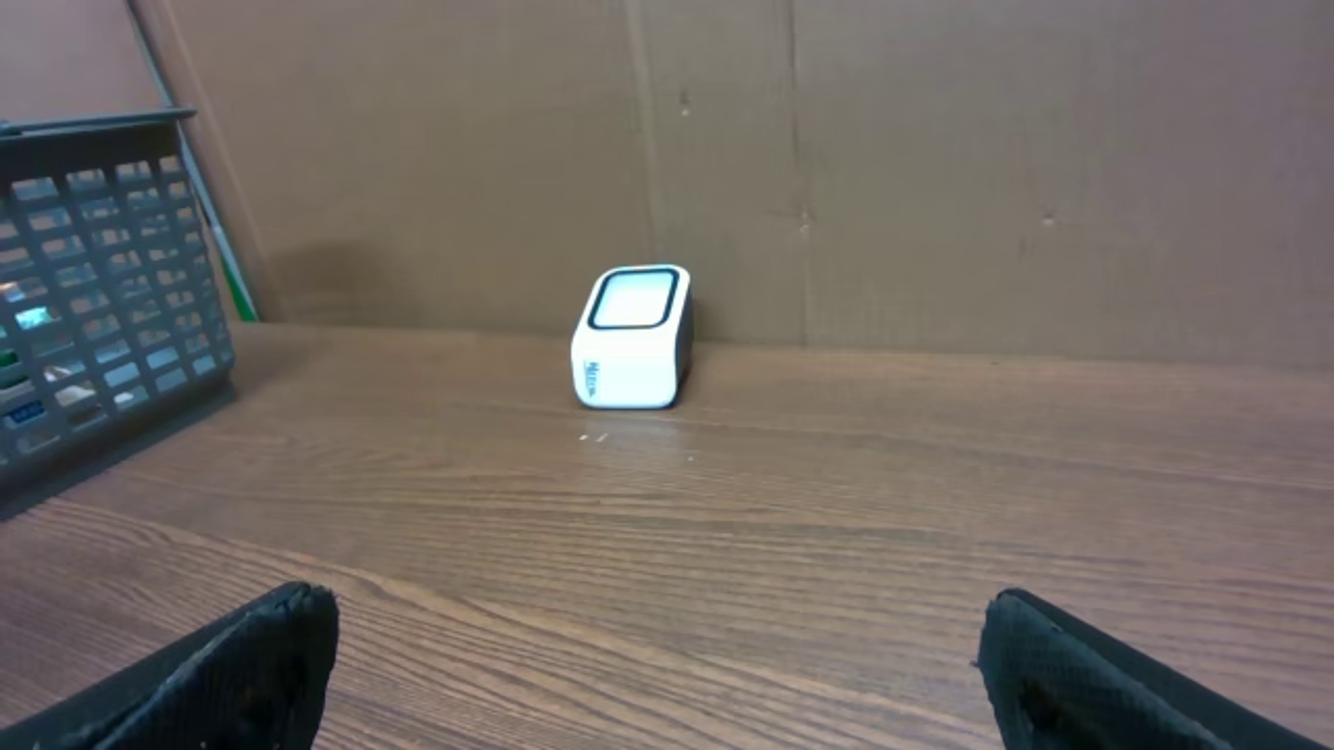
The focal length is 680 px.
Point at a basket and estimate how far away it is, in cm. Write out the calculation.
Position in the image: (105, 261)
Edge pixels: (91, 118), (118, 423)
Size in the image = sqrt((118 - 91)**2 + (423 - 118)**2) = 306 px
True size ~ 25.4 cm
Distance = focal length * true size / size in the image = 680 * 25.4 / 306 = 56.4 cm
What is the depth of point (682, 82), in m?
0.583
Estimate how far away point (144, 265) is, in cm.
58.8
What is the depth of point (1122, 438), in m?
0.442
